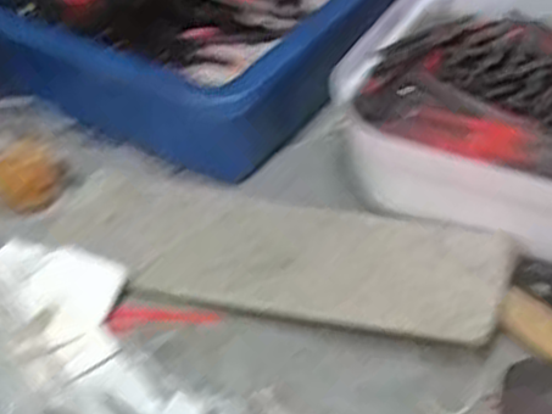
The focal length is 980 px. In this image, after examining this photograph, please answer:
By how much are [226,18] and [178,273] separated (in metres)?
0.239

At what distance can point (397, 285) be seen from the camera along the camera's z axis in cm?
48.6

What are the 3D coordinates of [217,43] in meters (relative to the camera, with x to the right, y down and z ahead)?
(-0.039, -0.112, 0.678)

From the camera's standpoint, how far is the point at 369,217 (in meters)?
0.529

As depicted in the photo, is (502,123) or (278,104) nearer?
(502,123)

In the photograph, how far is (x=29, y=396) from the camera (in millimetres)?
433

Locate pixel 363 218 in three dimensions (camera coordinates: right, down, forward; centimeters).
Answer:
(4.8, 0.6, 53.0)

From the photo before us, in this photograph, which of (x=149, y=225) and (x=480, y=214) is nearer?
(x=480, y=214)

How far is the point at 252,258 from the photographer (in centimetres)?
52.0

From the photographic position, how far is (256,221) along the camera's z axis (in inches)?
21.14

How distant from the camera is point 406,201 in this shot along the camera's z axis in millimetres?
513

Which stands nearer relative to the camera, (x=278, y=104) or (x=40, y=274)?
(x=40, y=274)

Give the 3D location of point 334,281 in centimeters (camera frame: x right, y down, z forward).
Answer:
(3.0, 3.8, 49.6)

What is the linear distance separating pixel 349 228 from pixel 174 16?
0.253 meters

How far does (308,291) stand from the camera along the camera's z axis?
49.3 cm

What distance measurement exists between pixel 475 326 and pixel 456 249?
2.28 inches

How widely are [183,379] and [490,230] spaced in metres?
0.169

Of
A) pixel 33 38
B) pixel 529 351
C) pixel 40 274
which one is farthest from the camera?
pixel 33 38

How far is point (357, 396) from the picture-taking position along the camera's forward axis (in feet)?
1.481

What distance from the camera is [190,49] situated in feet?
2.217

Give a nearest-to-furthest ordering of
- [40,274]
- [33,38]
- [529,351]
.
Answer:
[529,351], [40,274], [33,38]

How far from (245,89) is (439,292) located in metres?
0.156

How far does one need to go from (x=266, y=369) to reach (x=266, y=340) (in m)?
0.015
